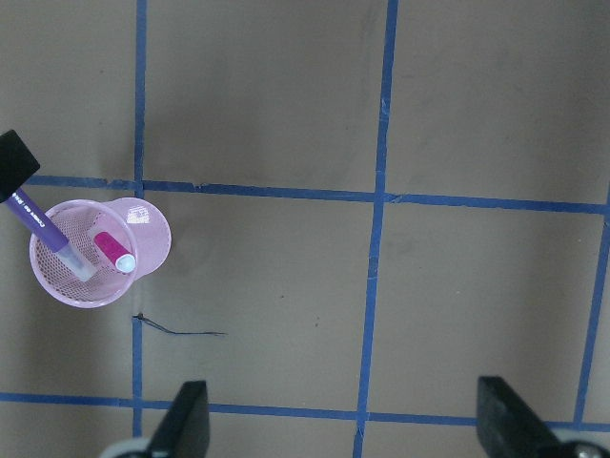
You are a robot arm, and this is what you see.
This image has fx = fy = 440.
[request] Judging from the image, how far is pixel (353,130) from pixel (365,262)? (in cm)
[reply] Roughly 13.6 centimetres in a straight line.
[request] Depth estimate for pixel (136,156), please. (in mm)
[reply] Roughly 449 millimetres.
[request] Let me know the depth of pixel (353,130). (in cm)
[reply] About 44.5 centimetres.
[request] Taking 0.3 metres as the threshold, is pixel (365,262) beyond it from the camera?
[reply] Yes.
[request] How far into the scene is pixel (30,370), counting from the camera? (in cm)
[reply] Somewhere near 48.2 centimetres.
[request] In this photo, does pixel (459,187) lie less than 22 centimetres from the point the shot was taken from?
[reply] No.
